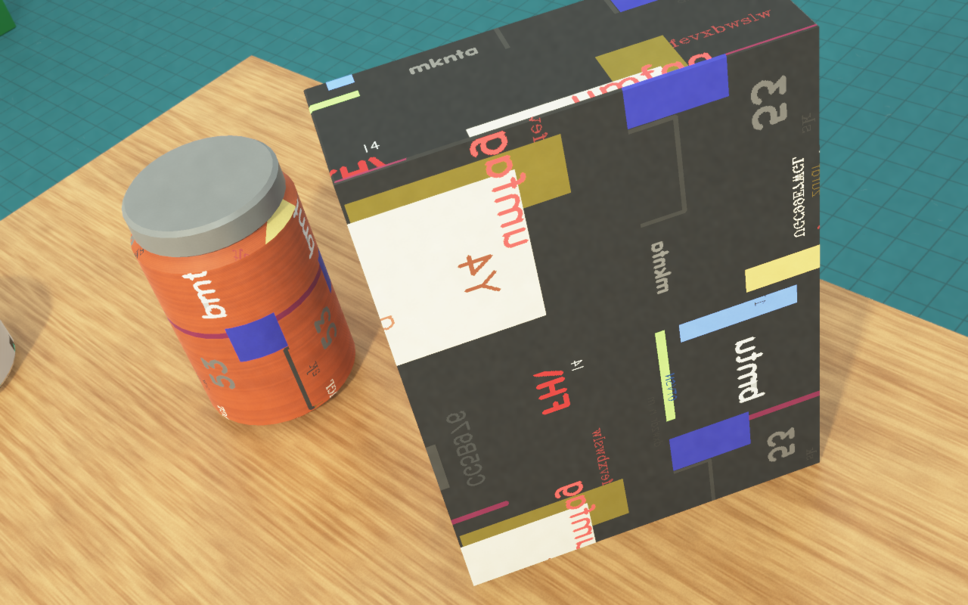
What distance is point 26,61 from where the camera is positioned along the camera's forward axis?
2.94 m

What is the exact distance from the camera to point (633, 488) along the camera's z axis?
19.18 inches

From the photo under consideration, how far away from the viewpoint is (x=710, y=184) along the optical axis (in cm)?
39.6

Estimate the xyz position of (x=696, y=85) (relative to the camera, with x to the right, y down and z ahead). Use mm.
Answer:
(66, -68, 369)

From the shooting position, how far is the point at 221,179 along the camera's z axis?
1.738ft

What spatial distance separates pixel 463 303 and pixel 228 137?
8.17 inches

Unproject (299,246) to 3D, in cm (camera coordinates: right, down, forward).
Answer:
(-8.5, -2.5, 54.2)

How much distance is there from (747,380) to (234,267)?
224mm

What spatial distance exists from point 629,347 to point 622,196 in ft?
0.23

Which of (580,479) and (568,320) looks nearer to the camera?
(568,320)

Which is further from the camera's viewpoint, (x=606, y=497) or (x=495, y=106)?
(x=606, y=497)

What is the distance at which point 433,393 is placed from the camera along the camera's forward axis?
0.42 metres

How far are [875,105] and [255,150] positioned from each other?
1.83m

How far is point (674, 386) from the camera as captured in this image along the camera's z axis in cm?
45.5

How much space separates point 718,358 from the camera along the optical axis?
45.1 centimetres

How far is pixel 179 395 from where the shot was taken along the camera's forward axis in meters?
0.62

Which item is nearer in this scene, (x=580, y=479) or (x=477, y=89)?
(x=477, y=89)
